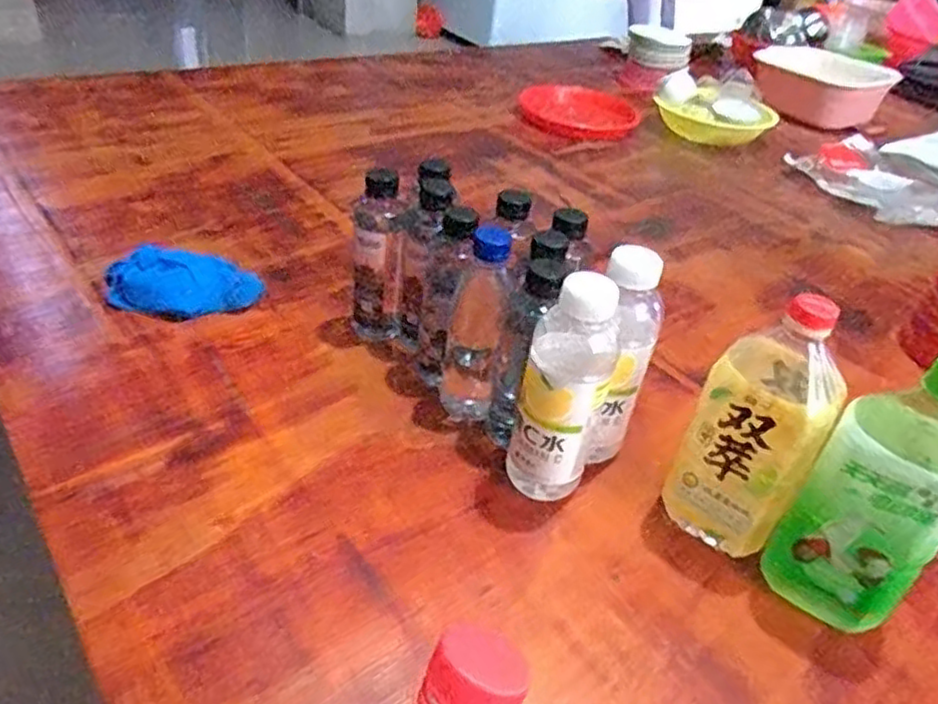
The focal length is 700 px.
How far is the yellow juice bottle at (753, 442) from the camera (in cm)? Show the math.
Opposite edges: (829, 297), (696, 538)
Actual span ~ 21.0 cm
Span in the image = sqrt((829 - 696)**2 + (538 - 297)**2) = 275 px
Depth = focal length * actual span / span in the image = 700 * 21.0 / 275 = 53.5 cm
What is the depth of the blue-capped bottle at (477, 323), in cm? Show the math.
Opposite edges: (498, 224), (456, 421)
Actual span ~ 18.1 cm
Span in the image = sqrt((498 - 456)**2 + (421 - 224)**2) = 201 px
Depth = focal length * actual span / span in the image = 700 * 18.1 / 201 = 63.0 cm
